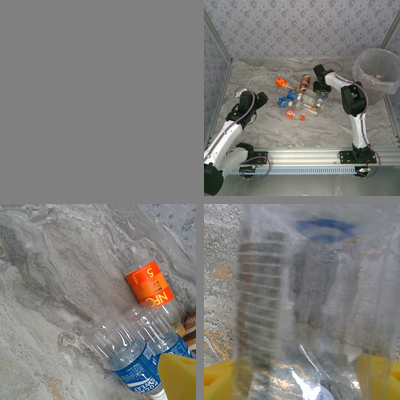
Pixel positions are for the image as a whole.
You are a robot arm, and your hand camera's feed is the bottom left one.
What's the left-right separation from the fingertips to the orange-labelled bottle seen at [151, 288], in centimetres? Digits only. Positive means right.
12.8
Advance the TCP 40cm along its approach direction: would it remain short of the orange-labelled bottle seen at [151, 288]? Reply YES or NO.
NO
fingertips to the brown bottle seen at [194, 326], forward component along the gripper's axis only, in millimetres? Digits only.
200
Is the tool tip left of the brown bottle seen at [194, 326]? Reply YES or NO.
YES
